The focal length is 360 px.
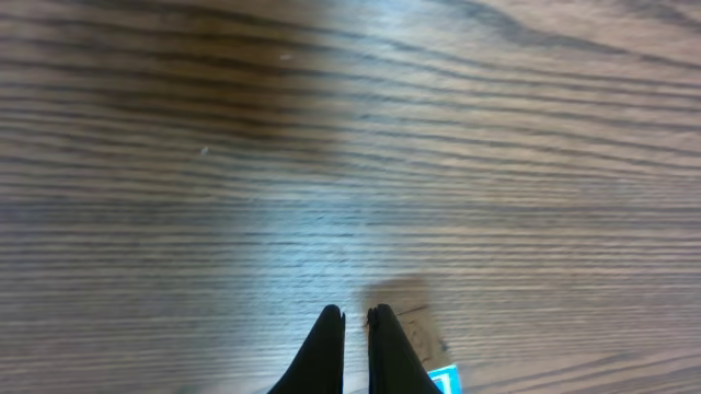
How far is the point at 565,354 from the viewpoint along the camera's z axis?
0.187 meters

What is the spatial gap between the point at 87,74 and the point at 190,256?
0.212 ft

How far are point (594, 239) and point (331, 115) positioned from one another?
12.7 cm

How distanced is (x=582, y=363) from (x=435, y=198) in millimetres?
144

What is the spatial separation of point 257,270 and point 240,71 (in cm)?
7.2

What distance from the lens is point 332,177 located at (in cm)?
12.3

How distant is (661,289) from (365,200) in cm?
16.3

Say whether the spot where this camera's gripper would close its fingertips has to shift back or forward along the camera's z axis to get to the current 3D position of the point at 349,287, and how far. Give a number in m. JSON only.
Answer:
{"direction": "forward", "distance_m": 0.050}

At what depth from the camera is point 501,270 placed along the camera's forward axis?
0.154 meters

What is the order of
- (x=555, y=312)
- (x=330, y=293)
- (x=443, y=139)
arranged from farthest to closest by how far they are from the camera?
(x=555, y=312) > (x=330, y=293) > (x=443, y=139)

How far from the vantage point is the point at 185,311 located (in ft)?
0.452

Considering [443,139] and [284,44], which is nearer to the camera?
[284,44]

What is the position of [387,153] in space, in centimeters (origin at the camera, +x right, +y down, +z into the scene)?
(1.2, -1.5, 12.2)

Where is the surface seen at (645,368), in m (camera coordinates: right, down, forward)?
(0.170, 0.099, 0.205)

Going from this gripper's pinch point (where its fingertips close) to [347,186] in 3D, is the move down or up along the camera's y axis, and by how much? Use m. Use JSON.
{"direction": "up", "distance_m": 0.038}

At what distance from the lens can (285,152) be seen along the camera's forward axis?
116mm

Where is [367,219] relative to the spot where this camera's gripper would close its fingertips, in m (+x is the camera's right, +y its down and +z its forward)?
(0.006, -0.026, 0.037)

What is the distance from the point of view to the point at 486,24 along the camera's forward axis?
10.8 cm

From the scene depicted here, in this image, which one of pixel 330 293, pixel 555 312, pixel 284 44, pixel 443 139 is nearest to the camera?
pixel 284 44

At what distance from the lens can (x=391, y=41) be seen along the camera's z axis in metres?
0.106

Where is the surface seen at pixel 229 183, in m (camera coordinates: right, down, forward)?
(-0.041, -0.005, 0.118)

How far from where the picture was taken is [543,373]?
0.629ft

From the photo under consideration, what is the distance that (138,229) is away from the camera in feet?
0.394

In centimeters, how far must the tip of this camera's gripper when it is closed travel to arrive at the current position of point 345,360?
8.0

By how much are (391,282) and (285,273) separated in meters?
0.044

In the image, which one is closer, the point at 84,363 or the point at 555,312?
the point at 84,363

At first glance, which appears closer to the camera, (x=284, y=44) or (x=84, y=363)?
(x=284, y=44)
